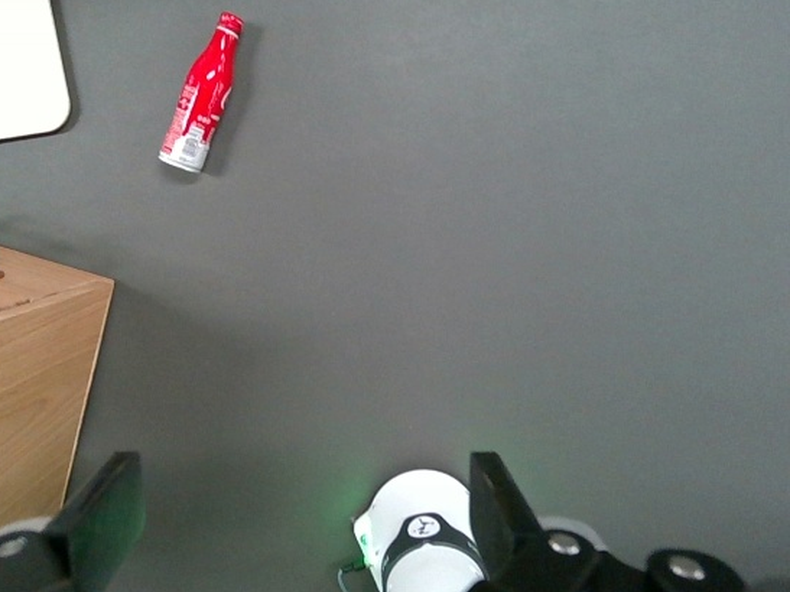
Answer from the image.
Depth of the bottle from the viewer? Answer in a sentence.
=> The camera is 64.5 cm from the bottle.
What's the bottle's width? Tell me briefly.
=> About 5.1 cm.
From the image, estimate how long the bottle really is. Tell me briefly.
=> Roughly 18.6 cm at its longest.
